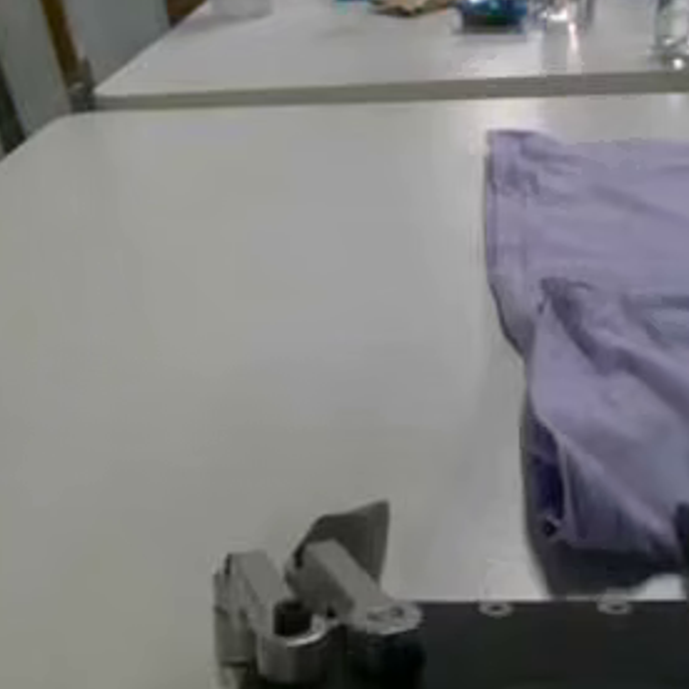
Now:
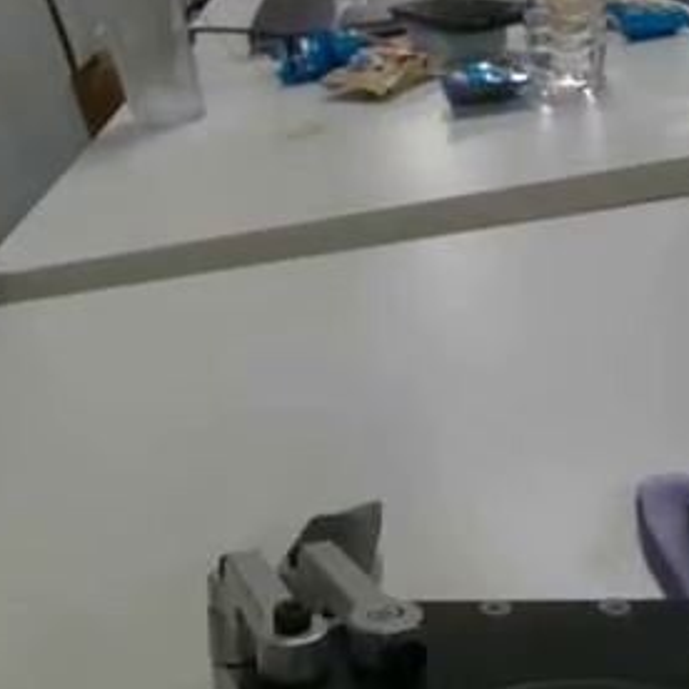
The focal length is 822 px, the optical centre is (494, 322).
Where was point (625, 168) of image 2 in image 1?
[574, 76]
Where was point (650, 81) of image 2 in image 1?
[626, 22]
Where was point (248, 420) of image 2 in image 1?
[260, 184]
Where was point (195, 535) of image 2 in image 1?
[217, 229]
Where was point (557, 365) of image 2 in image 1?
[467, 176]
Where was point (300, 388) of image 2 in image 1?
[298, 172]
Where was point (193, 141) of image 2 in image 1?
[258, 30]
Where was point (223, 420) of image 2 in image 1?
[244, 183]
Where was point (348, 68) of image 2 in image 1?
out of view
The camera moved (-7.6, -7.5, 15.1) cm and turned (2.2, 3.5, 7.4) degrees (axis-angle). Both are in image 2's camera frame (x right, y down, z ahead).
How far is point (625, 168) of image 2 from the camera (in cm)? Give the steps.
Match in image 1: (574, 76)
Lens distortion: small
Without the rotation = (574, 76) rotated by (-2.2, -3.5, -7.4) degrees = (493, 106)
Shift in x = 493 - 625 = -132 px
Pixels from centre = 493 - 494 = -1 px
Depth = (focal length × move right - pixels from centre × move ahead) / shift = (822 × (-7.6) - (-1) × 15.1) / (-132) = (-6247.2 - (-15.1)) / (-132) = -6232.1 / (-132) = 47.2 cm
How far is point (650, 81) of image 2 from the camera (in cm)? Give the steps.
Match in image 1: (626, 22)
Lens distortion: small
Without the rotation = (626, 22) rotated by (-2.2, -3.5, -7.4) degrees = (537, 48)
Shift in x = 537 - 650 = -113 px
Pixels from centre = 537 - 494 = 43 px
Depth = (focal length × move right - pixels from centre × move ahead) / shift = (822 × (-7.6) - 43 × 15.1) / (-113) = (-6247.2 - 649.3) / (-113) = -6896.5 / (-113) = 61.0 cm
